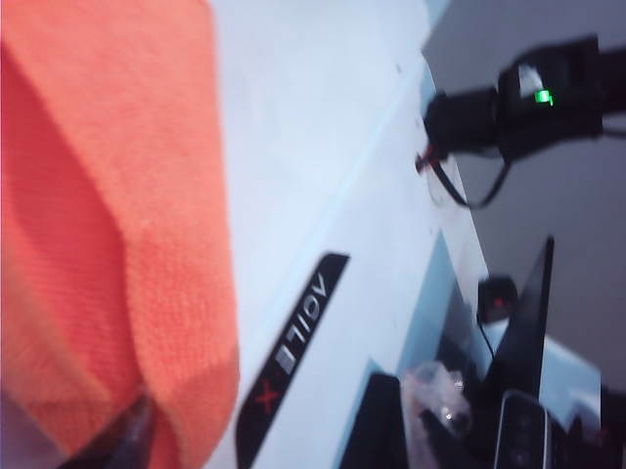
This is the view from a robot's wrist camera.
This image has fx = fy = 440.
Is the cloth near [109, 225] right of the gripper or left of it?
left
Up or down from the gripper's aim in the wrist cam: how far to the cloth near [109, 225] (cm)? Digits only. Count down as positive.
-2.4
How far forward of the tool tip is the cloth near [109, 225], along the tool axis (cm)? Digits only.
4.1
